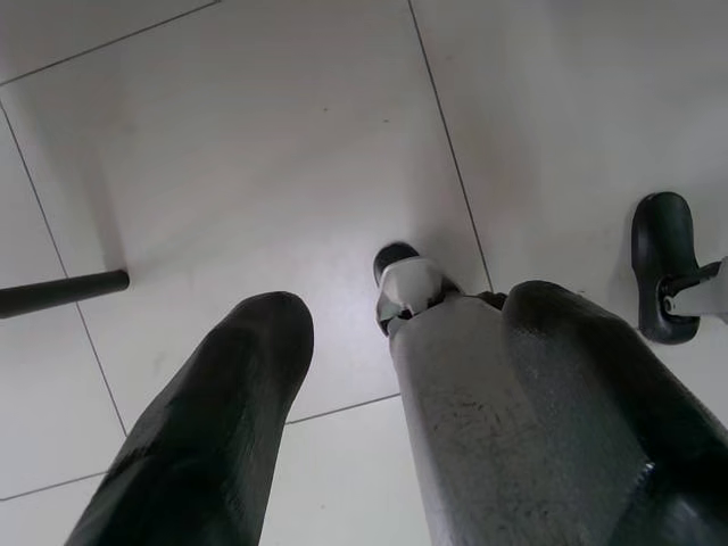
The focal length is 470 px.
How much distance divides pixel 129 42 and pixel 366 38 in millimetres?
318

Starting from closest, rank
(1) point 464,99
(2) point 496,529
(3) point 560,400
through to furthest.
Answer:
(3) point 560,400 < (2) point 496,529 < (1) point 464,99

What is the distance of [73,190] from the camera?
0.630m

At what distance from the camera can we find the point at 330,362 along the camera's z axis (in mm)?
639

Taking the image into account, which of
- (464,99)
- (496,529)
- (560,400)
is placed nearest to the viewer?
(560,400)

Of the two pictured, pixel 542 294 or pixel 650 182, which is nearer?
pixel 542 294

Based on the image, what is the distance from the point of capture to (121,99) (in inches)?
24.04

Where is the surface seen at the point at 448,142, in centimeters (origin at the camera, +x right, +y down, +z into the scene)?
(10.2, -16.7, 58.6)

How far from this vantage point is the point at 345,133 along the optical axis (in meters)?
0.594

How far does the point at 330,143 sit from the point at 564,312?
21.75 inches

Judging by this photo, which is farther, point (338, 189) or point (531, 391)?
point (338, 189)

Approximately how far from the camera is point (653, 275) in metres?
0.574

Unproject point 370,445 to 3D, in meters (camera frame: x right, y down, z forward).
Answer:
(0.002, 0.246, 0.653)

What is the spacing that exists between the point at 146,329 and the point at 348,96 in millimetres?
430

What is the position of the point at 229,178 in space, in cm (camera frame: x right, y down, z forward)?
(-18.9, -12.8, 61.7)

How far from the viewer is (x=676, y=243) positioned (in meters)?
0.560

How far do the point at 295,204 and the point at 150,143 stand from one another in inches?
8.45

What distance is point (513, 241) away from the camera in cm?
60.0

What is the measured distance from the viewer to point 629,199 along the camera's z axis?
1.920ft

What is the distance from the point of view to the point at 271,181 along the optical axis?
61.3cm

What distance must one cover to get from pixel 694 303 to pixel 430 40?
1.442ft

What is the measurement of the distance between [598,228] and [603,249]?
2.9 cm

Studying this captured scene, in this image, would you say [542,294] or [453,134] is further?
[453,134]
